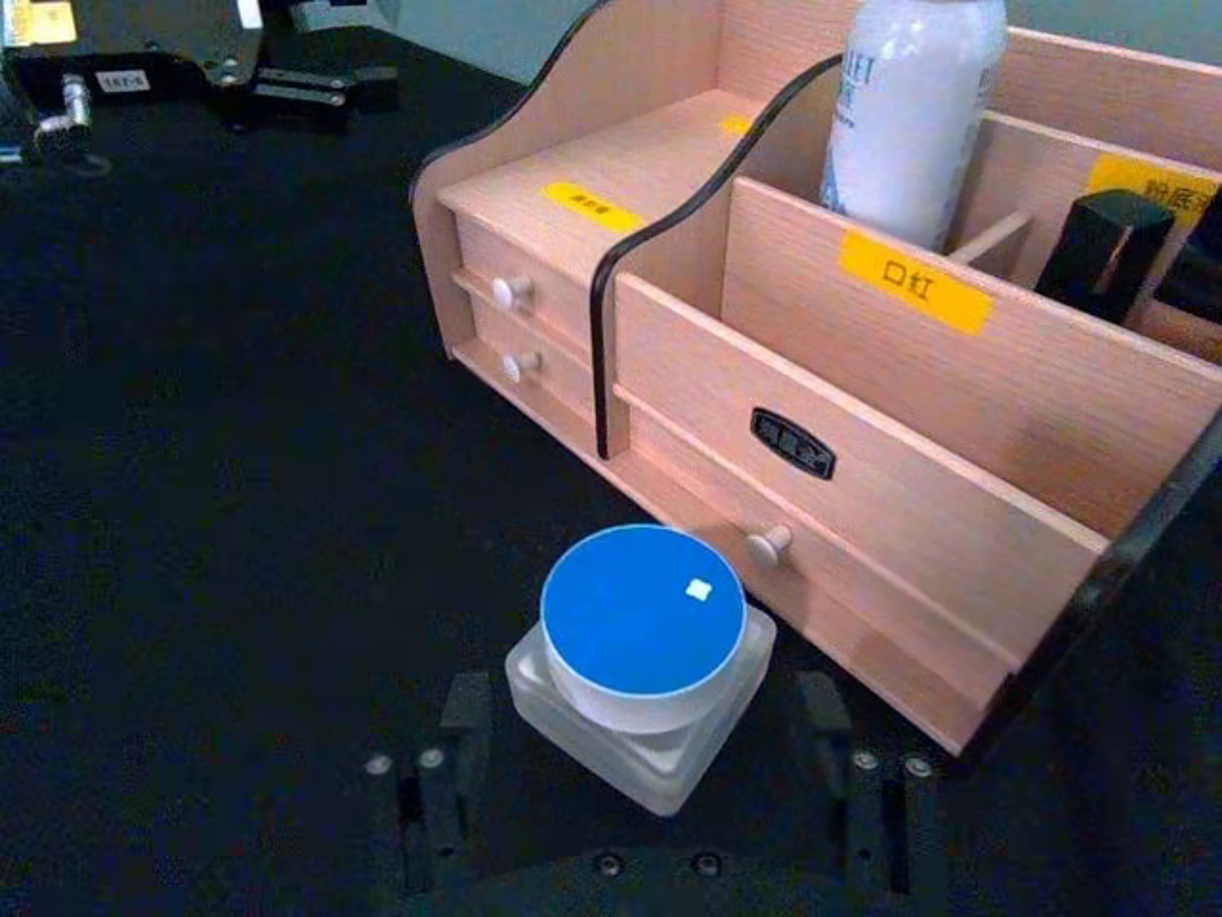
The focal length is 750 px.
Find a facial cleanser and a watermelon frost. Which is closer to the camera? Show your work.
Facial cleanser: at (915, 106), depth: about 21.7 cm
Watermelon frost: at (644, 619), depth: about 19.4 cm
Depths: 19.4 < 21.7
Closer to the camera: watermelon frost
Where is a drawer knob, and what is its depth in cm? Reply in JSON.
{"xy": [768, 545], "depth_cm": 24.5}
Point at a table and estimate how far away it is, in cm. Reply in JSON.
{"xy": [231, 480], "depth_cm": 31.4}
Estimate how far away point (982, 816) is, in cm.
21.2
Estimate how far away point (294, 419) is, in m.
0.339
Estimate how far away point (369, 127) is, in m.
0.579
